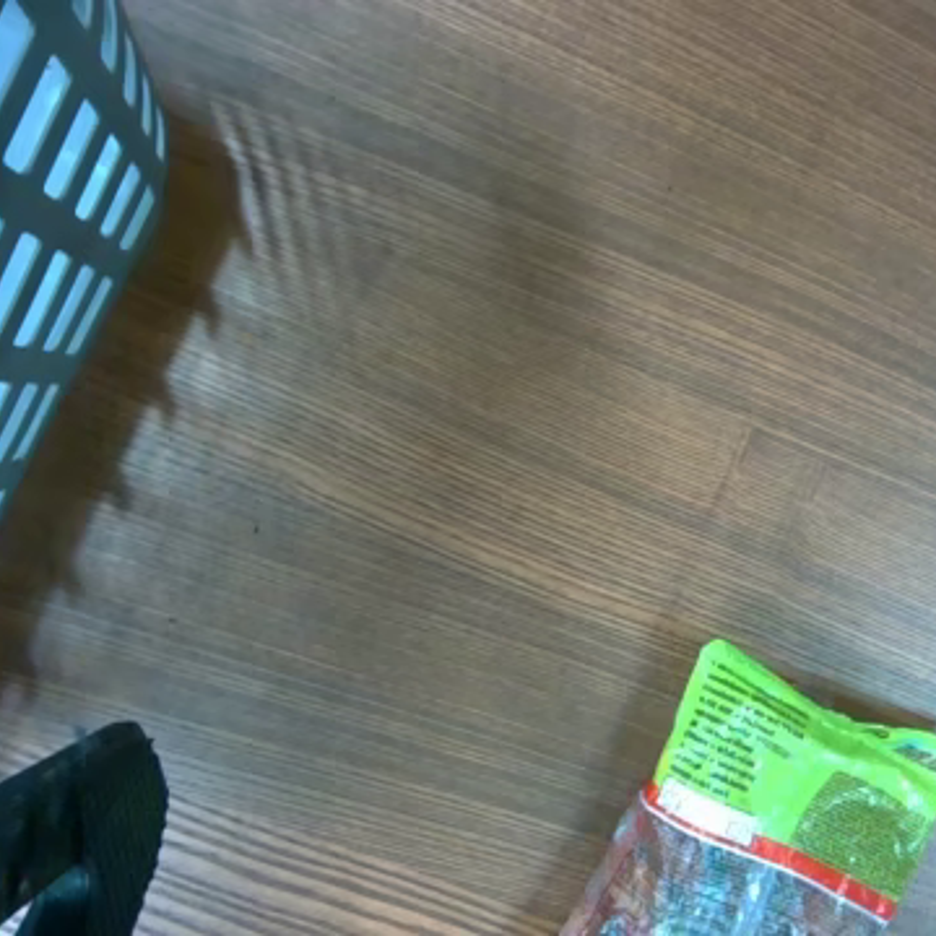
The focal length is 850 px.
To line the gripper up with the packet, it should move 7.5 cm to the right and 20.6 cm down.
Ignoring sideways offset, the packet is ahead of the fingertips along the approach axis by 16.8 cm.
